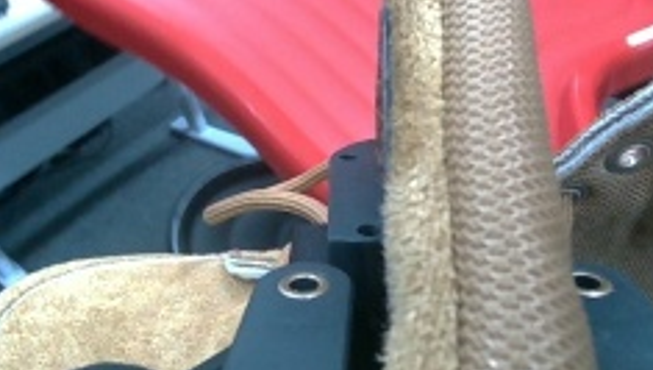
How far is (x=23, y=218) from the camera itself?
1993 millimetres

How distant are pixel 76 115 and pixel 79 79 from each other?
111 millimetres

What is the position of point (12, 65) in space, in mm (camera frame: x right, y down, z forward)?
(-564, -215, 1121)

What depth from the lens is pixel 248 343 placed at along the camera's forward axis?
73 mm

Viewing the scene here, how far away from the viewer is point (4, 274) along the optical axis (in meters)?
1.730

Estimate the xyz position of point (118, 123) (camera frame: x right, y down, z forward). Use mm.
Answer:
(-786, -231, 2339)

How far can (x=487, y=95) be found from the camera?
77 millimetres

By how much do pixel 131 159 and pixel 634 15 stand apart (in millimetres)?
2003

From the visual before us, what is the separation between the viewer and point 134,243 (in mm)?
1787

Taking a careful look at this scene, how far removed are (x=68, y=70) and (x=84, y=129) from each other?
174 mm

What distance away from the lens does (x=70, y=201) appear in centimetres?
201.2

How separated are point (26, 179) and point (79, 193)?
0.260 meters

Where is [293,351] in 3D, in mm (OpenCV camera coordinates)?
(-4, 20, 71)

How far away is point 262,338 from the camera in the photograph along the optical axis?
7.4 centimetres

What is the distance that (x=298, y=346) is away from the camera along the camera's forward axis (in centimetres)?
7.3

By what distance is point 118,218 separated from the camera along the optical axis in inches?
74.63
